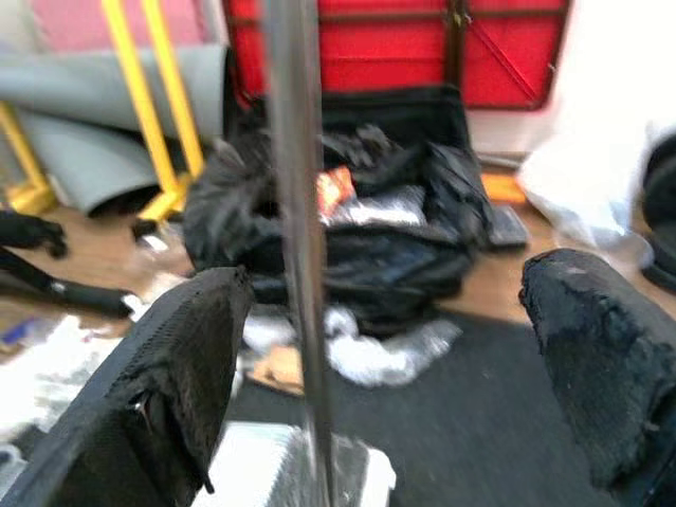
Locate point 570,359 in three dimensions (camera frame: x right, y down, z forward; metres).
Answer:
(0.044, 0.020, 0.081)

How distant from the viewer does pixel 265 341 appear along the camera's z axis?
69.9cm

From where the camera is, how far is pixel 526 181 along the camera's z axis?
1.016 meters

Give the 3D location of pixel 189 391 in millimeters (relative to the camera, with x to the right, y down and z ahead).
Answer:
(-24, 23, 71)

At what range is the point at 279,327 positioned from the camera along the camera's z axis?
700 millimetres

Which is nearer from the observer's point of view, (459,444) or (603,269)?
(603,269)

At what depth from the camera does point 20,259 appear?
80.0 cm

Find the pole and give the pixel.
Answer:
(298, 242)

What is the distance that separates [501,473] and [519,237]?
1.688 ft

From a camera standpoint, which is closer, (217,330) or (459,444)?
(217,330)

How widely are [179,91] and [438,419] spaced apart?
0.914 meters

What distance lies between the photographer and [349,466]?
0.471 m

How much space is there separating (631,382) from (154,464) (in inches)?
2.86

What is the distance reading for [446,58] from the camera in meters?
1.017

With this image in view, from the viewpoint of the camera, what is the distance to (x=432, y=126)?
88.0 centimetres

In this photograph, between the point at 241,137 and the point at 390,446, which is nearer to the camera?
the point at 390,446

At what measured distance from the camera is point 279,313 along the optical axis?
2.267 ft

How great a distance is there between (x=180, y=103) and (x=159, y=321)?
3.594ft
